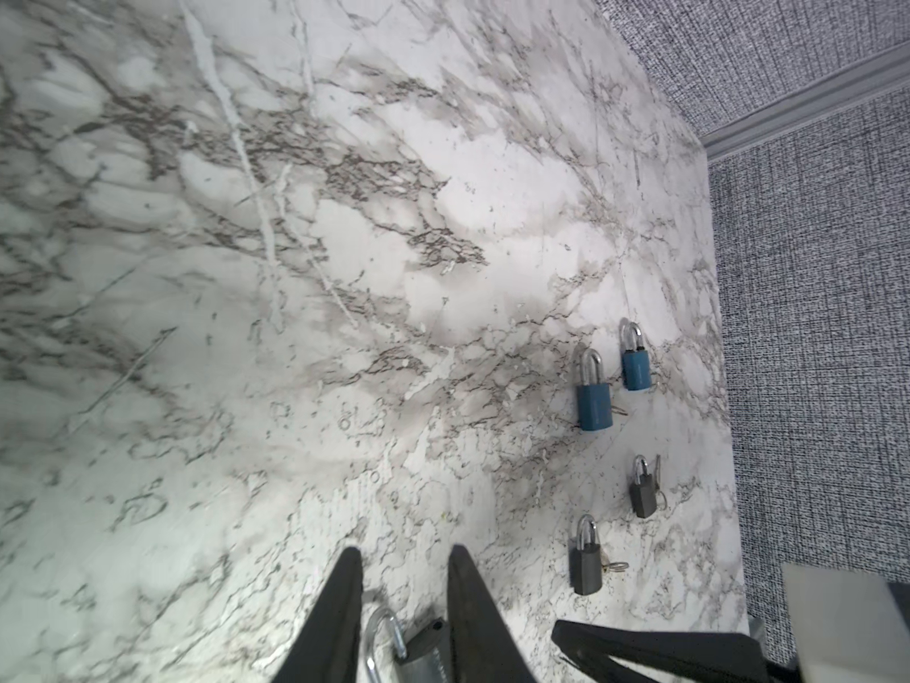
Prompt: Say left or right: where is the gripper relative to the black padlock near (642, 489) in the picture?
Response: Left.

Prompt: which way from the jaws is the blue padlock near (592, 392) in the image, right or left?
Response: Right.

